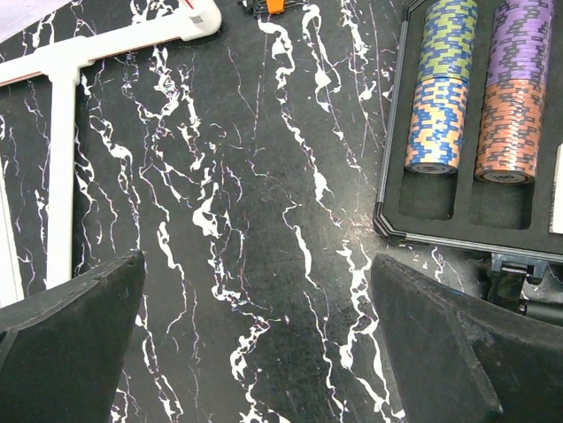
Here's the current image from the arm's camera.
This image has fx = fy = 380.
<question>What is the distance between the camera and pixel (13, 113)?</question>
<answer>About 19.3 inches.</answer>
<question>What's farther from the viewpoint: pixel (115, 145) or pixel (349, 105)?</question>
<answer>Pixel (115, 145).</answer>
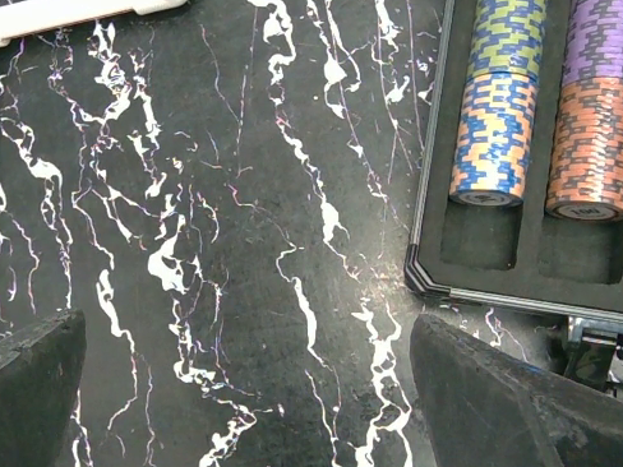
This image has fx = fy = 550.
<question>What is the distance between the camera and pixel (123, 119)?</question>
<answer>About 17.0 inches.</answer>
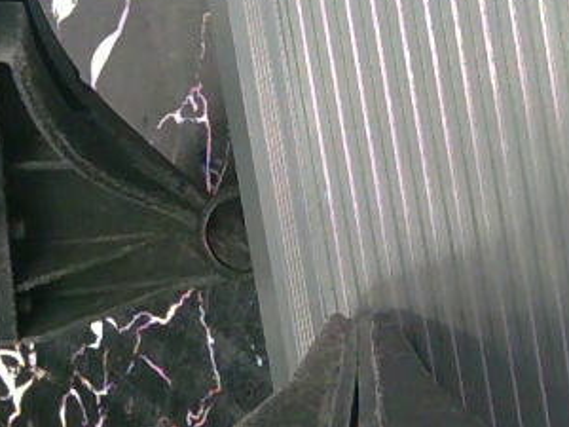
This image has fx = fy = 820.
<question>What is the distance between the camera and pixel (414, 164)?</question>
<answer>About 5.8 inches.</answer>
